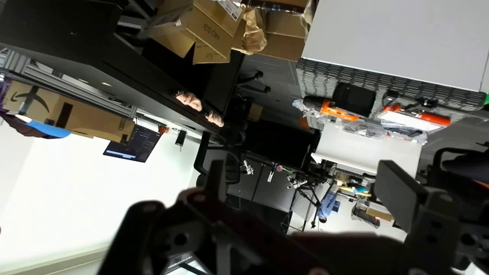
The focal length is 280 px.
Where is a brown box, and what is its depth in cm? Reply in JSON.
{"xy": [192, 22], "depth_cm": 98.0}
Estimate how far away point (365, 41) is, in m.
0.777
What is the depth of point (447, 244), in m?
0.083
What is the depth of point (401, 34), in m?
0.757
